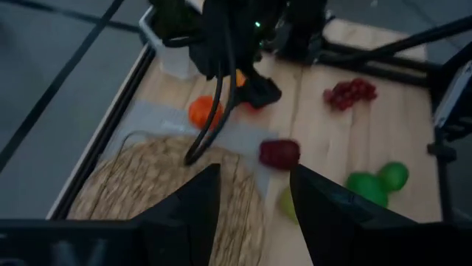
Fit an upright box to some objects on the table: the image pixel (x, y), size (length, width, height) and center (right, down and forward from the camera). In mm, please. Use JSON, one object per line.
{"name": "red grape bunch", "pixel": [344, 95], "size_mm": [131, 61, 45], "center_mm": [281, -91, 583]}

